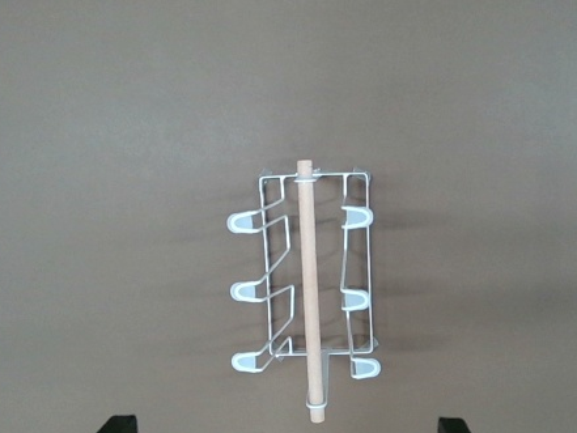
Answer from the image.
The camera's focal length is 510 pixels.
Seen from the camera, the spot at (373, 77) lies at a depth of 24.2 inches.
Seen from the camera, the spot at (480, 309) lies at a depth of 24.6 inches.
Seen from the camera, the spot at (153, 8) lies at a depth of 25.0 inches.
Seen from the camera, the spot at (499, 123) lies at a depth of 23.8 inches.
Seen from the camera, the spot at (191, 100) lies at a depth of 25.1 inches.
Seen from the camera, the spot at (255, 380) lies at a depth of 26.1 inches.
